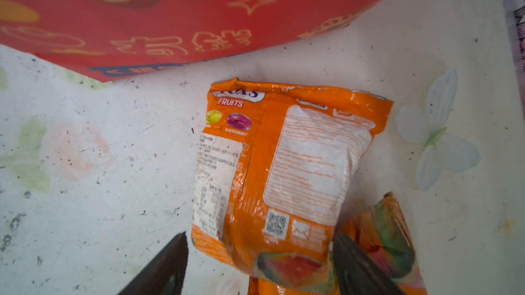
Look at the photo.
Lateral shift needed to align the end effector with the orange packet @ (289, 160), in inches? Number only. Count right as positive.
0.7
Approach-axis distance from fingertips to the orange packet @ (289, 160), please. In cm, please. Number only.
3.4
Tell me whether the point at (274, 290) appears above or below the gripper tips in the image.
below
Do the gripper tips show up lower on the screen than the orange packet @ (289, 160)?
yes
